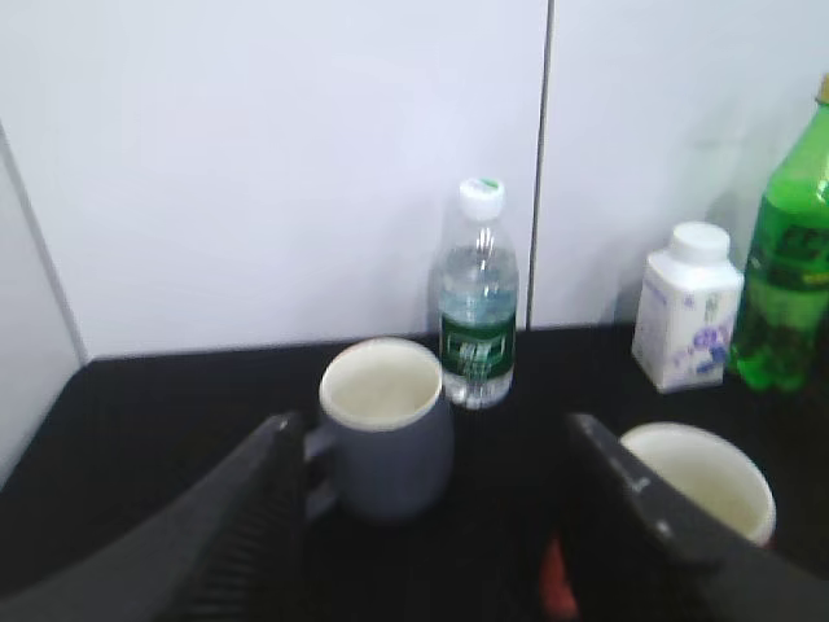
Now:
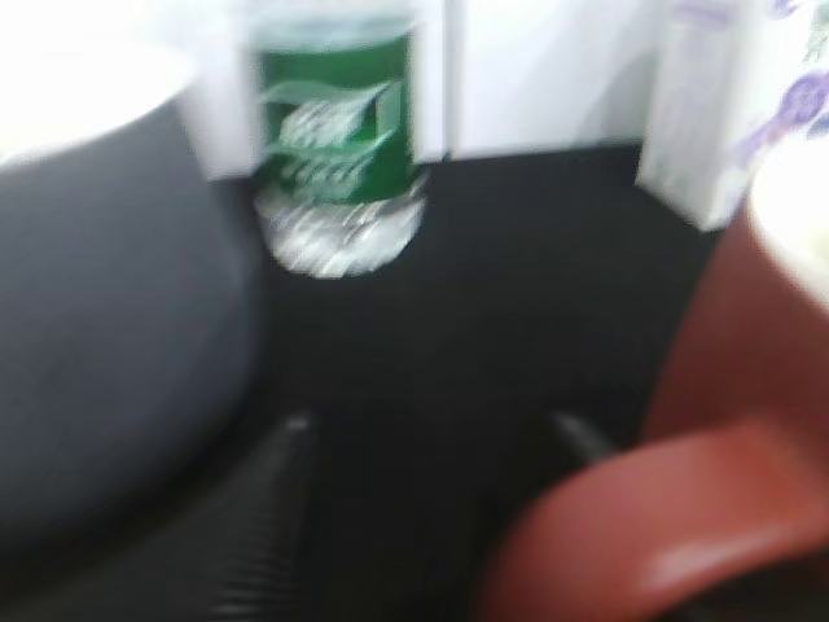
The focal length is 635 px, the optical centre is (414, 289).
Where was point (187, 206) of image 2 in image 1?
[445, 416]
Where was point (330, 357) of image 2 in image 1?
[479, 457]
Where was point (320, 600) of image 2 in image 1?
[487, 549]
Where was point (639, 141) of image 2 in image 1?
[636, 323]
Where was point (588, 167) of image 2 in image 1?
[604, 343]
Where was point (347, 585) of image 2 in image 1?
[495, 545]
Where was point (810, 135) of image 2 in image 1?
[710, 351]
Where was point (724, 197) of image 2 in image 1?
[667, 379]
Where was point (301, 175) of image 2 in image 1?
[464, 370]
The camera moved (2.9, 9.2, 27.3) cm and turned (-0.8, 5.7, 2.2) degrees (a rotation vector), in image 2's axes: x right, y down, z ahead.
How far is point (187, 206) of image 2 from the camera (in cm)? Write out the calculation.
In image 1: (445, 416)
Lens distortion: small
Without the rotation = (445, 416) rotated by (0.8, -5.7, -2.2) degrees = (386, 407)
Disparity in y = 407 − 206 = 201 px
Pixels from centre = 407 − 289 = 118 px
Depth = (focal length × move down − pixels from centre × move ahead) ÷ disparity = (635 × 9.2 − 118 × 27.3) ÷ 201 = (5842 − 3221.4) ÷ 201 = 2620.6 ÷ 201 = 13.0 cm
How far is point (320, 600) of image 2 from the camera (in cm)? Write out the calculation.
In image 1: (487, 549)
Lens distortion: small
Without the rotation = (487, 549) rotated by (0.8, -5.7, -2.2) degrees = (433, 535)
Disparity in x = 433 − 320 = 113 px
Pixels from centre = 433 − 414 = 19 px
Depth = (focal length × move right − pixels from centre × move ahead) ÷ disparity = (635 × 2.9 − 19 × 27.3) ÷ 113 = (1841.5 − 518.7) ÷ 113 = 1322.8 ÷ 113 = 11.7 cm
